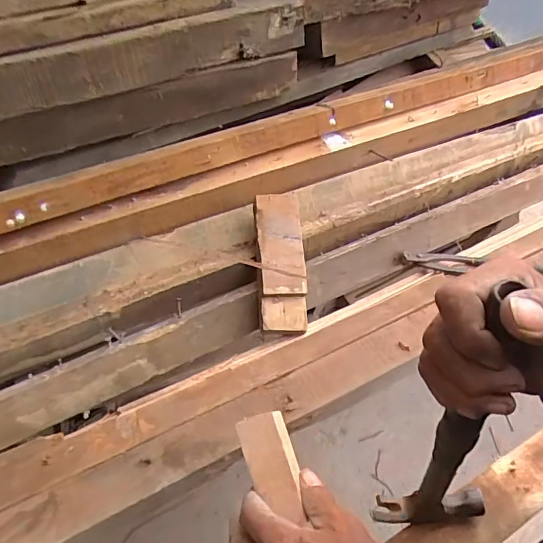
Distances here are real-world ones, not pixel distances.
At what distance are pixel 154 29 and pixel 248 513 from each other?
752mm

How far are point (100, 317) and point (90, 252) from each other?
0.108 m

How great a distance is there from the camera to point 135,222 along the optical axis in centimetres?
66.1

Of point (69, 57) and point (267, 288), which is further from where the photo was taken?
point (69, 57)

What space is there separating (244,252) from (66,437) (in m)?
0.310

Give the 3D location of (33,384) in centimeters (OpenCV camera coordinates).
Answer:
(-27.1, 12.9, 55.6)

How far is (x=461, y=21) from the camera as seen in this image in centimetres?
122.6

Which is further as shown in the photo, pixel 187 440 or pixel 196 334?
pixel 196 334

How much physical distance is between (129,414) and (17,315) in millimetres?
207

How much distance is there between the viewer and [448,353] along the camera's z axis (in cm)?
26.4

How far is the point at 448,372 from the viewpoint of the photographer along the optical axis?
0.886 ft

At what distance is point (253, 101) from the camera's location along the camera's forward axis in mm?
961

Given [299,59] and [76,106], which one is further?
[299,59]

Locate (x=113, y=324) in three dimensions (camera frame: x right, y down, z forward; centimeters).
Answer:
(-20.0, 6.7, 61.5)

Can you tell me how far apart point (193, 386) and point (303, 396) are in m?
0.133

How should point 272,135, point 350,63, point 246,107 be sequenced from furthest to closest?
point 350,63, point 246,107, point 272,135

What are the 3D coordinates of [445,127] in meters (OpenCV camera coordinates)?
(0.307, -0.254, 0.836)

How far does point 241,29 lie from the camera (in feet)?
2.873

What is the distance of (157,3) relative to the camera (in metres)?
0.822

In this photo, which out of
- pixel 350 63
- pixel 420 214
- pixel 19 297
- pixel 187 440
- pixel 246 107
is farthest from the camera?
pixel 350 63

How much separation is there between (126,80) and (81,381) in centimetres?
51.6

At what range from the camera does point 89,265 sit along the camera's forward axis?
639mm

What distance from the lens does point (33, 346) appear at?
0.576 m
